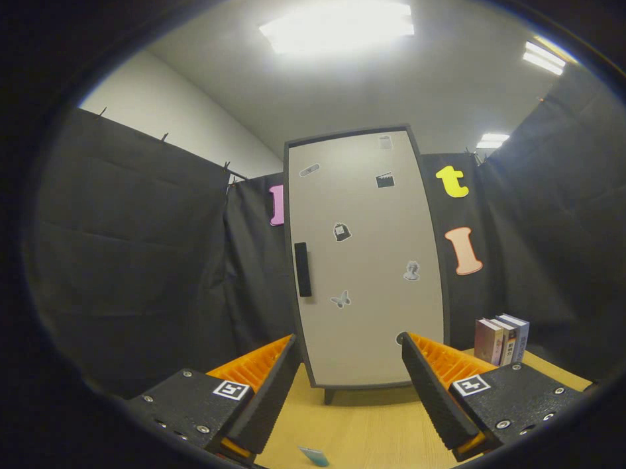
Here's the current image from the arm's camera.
What's the distance from my viewpoint to pixel (517, 246) in millimetres? Use a full sentence.
The distance from the camera to pixel (517, 246) comes out to 774 millimeters.

Which one's further back, pixel (477, 237) or pixel (410, 246)? Use a full sentence.
Out of pixel (477, 237) and pixel (410, 246), the one further from the camera is pixel (477, 237).

is the camera less than 900 millimeters away from pixel (396, 170)
(Y/N)
Y

What is the depth value of pixel (331, 154) in millimetres? Use a full sentence.
The range from the camera to pixel (331, 154) is 577 millimeters.

Which sits further from the lens, pixel (209, 162) or pixel (488, 243)? Use a full sentence.
Comparing pixel (209, 162) and pixel (488, 243), the more distant object is pixel (209, 162).

